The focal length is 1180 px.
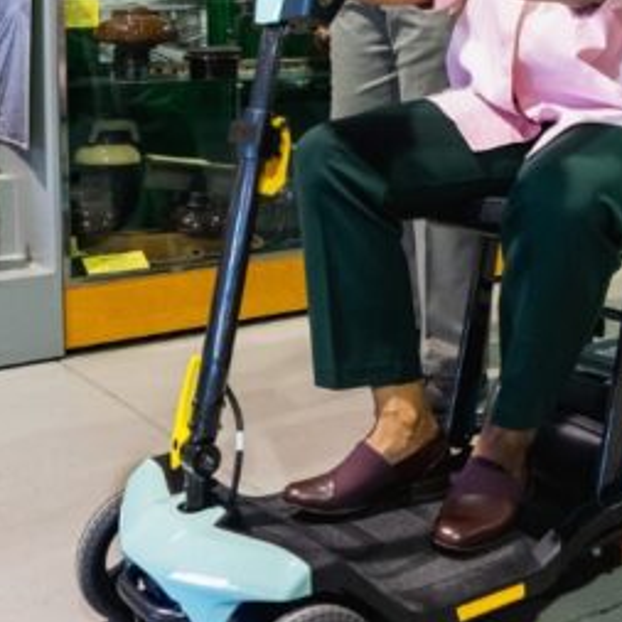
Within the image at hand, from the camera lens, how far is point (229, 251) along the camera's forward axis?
127cm

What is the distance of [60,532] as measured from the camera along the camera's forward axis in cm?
184

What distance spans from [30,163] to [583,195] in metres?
1.87

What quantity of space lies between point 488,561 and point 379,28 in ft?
3.54

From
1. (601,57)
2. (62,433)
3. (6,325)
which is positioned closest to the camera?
(601,57)

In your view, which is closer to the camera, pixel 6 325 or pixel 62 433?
pixel 62 433

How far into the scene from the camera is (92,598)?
4.75 ft

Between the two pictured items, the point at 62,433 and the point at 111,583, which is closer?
the point at 111,583

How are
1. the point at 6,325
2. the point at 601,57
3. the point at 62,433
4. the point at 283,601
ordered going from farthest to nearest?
the point at 6,325
the point at 62,433
the point at 601,57
the point at 283,601

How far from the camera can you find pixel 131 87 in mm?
2978

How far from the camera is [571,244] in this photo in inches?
50.6

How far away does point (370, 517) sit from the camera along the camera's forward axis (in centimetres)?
147

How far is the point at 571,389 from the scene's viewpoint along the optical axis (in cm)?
159

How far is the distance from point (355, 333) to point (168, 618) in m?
0.40

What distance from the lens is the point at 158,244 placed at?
3013 mm

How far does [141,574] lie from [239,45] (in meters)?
2.10

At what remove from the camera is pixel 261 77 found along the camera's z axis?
126 centimetres

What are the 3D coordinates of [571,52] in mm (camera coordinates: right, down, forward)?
(328, -324, 1447)

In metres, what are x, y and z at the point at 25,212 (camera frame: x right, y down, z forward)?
(-0.70, -0.24, 2.88)

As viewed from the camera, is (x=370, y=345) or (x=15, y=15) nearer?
(x=370, y=345)

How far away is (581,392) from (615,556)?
252 mm

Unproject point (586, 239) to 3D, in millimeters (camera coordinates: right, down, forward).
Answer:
(302, -79, 1287)

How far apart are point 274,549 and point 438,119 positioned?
618mm
